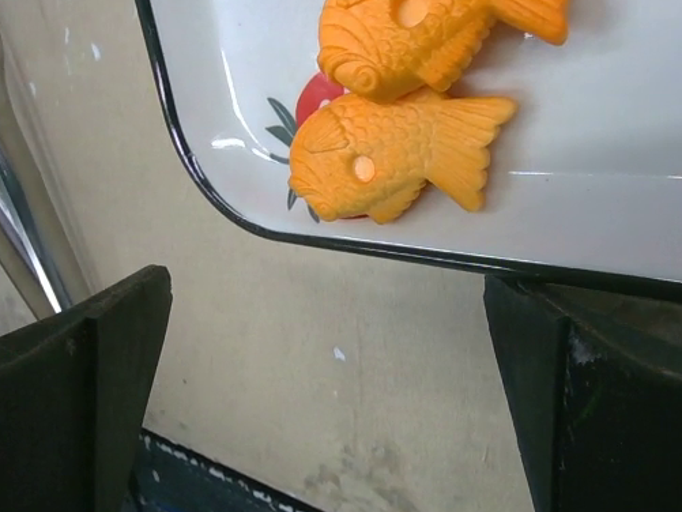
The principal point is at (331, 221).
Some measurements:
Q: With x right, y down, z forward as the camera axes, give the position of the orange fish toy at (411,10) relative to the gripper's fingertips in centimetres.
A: (1.8, -6.0, -3.8)
